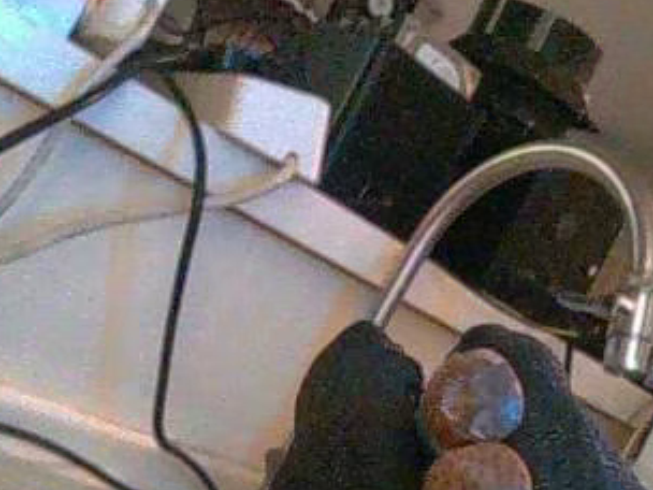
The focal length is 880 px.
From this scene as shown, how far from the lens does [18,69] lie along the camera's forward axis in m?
0.468

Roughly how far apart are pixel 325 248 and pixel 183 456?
167 mm

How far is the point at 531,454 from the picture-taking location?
0.073 meters

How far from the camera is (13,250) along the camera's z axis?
449mm

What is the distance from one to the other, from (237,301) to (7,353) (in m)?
0.150

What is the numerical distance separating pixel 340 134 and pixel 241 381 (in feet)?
0.697

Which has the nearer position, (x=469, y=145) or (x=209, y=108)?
(x=209, y=108)

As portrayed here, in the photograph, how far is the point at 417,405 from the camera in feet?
0.261

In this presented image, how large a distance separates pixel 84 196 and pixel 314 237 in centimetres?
15.5

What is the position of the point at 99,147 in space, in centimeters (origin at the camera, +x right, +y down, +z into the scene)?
(-12.9, -5.5, 50.7)

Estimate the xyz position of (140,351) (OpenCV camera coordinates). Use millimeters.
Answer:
(-120, 70, 563)

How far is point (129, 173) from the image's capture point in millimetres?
519

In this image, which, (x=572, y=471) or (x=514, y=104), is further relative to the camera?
(x=514, y=104)

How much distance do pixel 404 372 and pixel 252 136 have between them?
0.449 m

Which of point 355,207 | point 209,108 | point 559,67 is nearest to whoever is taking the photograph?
point 209,108

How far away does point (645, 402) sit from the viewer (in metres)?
0.795

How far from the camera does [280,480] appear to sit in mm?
72

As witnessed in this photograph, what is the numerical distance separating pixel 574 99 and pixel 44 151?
0.530m

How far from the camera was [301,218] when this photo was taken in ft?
1.896

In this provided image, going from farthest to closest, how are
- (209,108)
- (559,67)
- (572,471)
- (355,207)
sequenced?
1. (559,67)
2. (355,207)
3. (209,108)
4. (572,471)

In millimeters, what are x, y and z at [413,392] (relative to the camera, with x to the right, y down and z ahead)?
(9, 14, 83)

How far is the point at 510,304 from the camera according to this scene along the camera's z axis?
73.3 centimetres

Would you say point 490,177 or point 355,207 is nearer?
point 490,177
